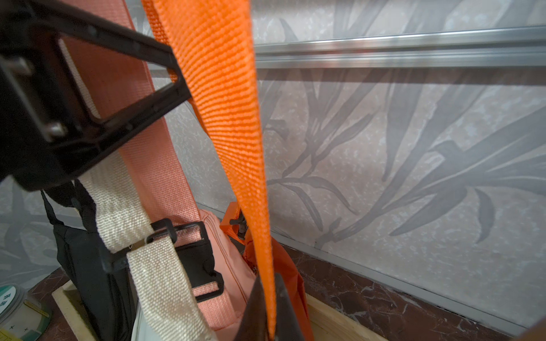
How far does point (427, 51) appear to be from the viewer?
210mm

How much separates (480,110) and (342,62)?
0.569 feet

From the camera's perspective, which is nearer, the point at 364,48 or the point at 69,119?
the point at 69,119

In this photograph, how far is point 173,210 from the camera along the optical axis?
13.7cm

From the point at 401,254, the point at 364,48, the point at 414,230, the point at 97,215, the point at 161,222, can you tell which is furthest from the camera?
the point at 401,254

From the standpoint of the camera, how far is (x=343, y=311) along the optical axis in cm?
35.0

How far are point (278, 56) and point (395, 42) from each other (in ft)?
0.476

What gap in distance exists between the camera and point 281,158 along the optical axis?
0.403 metres

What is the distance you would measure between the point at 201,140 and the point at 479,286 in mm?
619

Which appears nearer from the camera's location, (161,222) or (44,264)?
(161,222)

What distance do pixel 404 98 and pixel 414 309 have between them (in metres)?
0.345

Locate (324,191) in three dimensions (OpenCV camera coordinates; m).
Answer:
(0.119, 0.038, 0.393)

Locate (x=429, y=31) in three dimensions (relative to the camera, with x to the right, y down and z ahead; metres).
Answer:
(0.187, -0.150, 0.220)

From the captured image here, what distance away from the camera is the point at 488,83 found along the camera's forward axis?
218 mm

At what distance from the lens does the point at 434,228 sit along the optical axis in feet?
1.069

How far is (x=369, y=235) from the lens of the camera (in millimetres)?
392

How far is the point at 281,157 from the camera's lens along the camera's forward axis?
1.319ft
